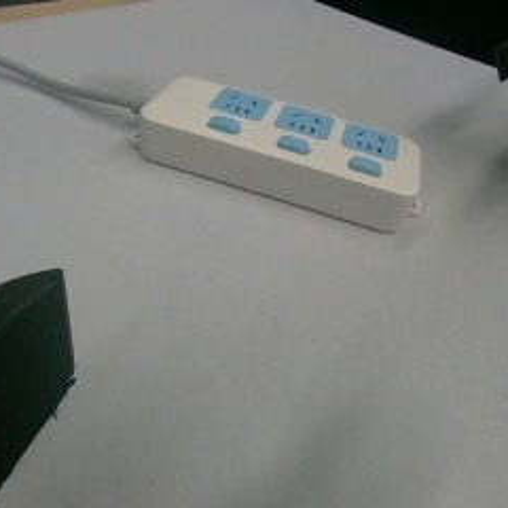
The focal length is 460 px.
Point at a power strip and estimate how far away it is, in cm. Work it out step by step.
Location: (324, 164)
Edges: (143, 109), (417, 191)
Span in the image = sqrt((417 - 143)^2 + (191 - 109)^2) = 286 px
Real span ≈ 16.4 cm
Distance = focal length * real span / span in the image = 460 * 16.4 / 286 = 26.4 cm
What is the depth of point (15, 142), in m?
0.276
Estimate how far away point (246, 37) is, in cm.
45.9
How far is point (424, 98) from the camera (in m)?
0.417
